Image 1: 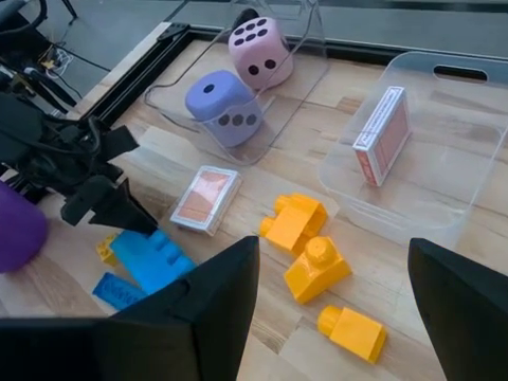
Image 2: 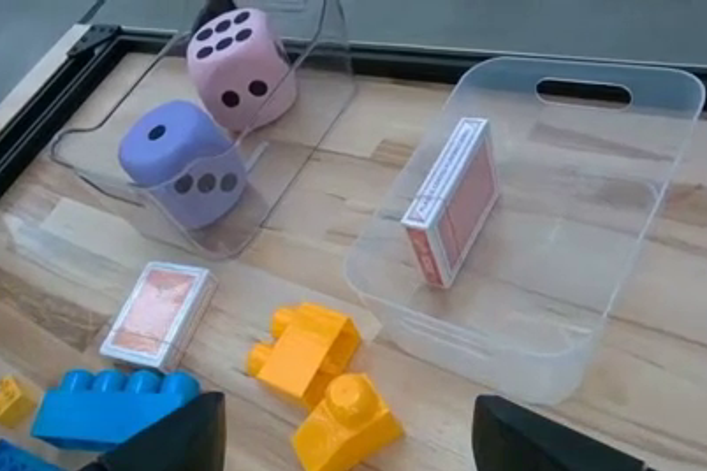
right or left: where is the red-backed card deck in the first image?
Right.
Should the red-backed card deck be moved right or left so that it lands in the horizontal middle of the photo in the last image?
Right.
